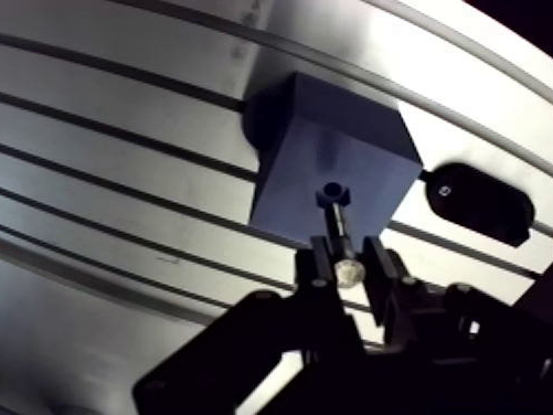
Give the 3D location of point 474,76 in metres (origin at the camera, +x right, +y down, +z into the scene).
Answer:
(0.130, -0.086, 0.248)

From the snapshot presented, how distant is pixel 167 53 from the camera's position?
255 mm

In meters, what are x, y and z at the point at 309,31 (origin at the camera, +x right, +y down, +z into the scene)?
(0.020, -0.107, 0.241)

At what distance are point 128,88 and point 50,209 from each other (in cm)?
15.2

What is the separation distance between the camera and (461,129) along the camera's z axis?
27.3cm

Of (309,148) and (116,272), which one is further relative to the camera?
(116,272)

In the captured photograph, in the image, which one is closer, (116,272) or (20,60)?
(20,60)

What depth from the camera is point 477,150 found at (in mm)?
281

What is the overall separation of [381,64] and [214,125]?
11.9 cm

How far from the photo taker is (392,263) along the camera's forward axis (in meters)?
0.153

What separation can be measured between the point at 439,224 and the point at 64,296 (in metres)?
0.364

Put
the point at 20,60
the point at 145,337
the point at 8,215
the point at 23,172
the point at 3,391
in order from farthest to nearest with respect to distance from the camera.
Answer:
the point at 3,391 → the point at 145,337 → the point at 8,215 → the point at 23,172 → the point at 20,60

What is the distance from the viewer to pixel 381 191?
225mm

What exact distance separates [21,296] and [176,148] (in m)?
0.271

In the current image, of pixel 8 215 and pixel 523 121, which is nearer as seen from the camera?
pixel 523 121

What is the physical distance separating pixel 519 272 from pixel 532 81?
0.190 m

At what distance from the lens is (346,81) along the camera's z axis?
0.854ft

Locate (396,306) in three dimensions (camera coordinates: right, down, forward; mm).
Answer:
(38, 31, 129)

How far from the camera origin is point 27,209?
1.126ft

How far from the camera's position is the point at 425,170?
295mm

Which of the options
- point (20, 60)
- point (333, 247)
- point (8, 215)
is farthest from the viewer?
point (8, 215)

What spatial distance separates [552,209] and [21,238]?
0.496m

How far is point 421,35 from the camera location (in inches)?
9.31
